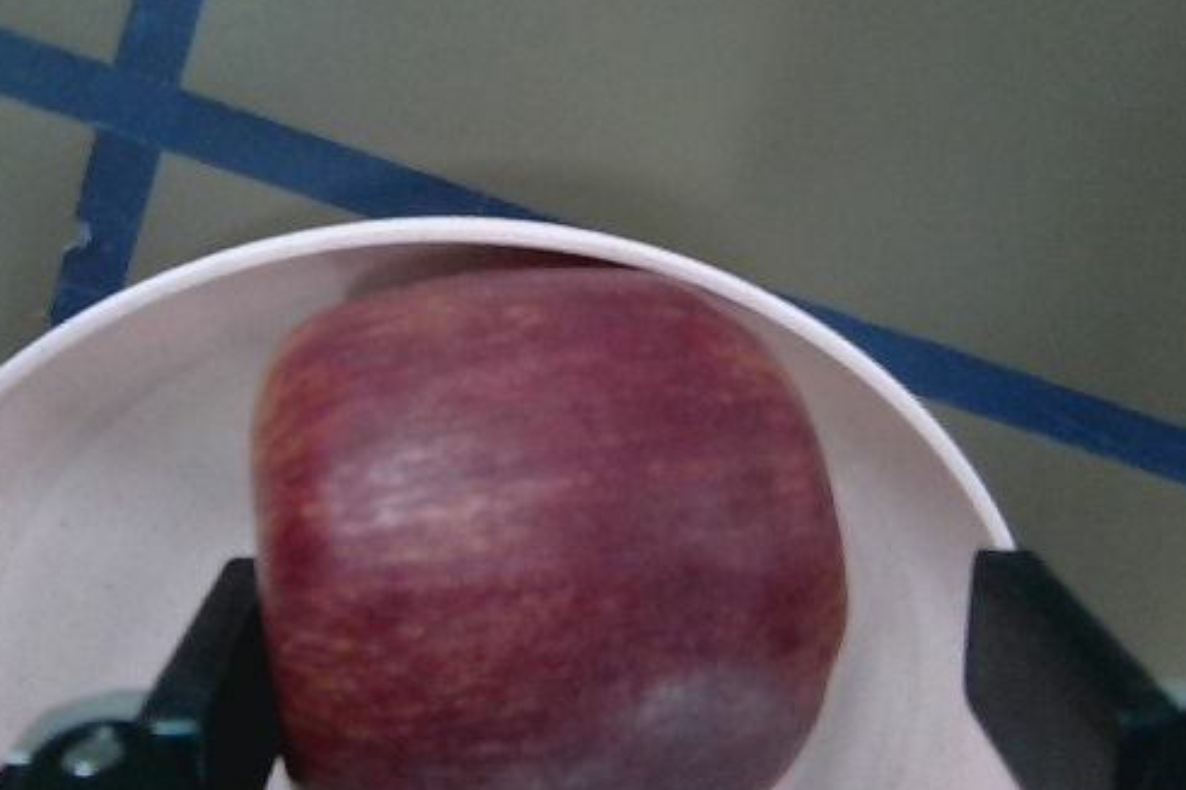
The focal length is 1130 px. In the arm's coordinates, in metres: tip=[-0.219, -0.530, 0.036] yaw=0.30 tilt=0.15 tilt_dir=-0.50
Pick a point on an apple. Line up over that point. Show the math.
Apple: at (554, 581)
Where the gripper would land: (625, 583)
Gap right in the picture ~ -0.012 m
Gap up in the picture ~ 0.022 m
Picture right, in the arm's axes = (cos(yaw), sin(yaw)) = (cos(0.30), sin(0.30)) = (0.955, 0.296)
Picture up, in the arm's axes = (-sin(yaw), cos(yaw)) = (-0.296, 0.955)
Move = gap right * picture right + gap up * picture up = -0.012 * (0.955, 0.296) + 0.022 * (-0.296, 0.955) = (-0.018, 0.017) m
New position = tip + move = (-0.219, -0.530) + (-0.018, 0.017) = (-0.237, -0.513) m
Length of the move = sqrt((-0.018)**2 + 0.017**2) = 0.025 m
Already lined up (within 0.02 m)? 0.025 >= 0.02, so no
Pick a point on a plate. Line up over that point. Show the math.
Plate: at (27, 568)
Where the gripper would land: (625, 583)
Gap right in the picture ~ -0.093 m
Gap up in the picture ~ -0.009 m
Picture right, in the arm's axes = (cos(yaw), sin(yaw)) = (cos(0.30), sin(0.30)) = (0.955, 0.296)
Picture up, in the arm's axes = (-sin(yaw), cos(yaw)) = (-0.296, 0.955)
Move = gap right * picture right + gap up * picture up = -0.093 * (0.955, 0.296) + (-0.009) * (-0.296, 0.955) = (-0.086, -0.036) m
New position = tip + move = (-0.219, -0.530) + (-0.086, -0.036) = (-0.305, -0.566) m
Length of the move = sqrt((-0.086)**2 + (-0.036)**2) = 0.093 m
Already lined up (within 0.02 m)? 0.093 >= 0.02, so no
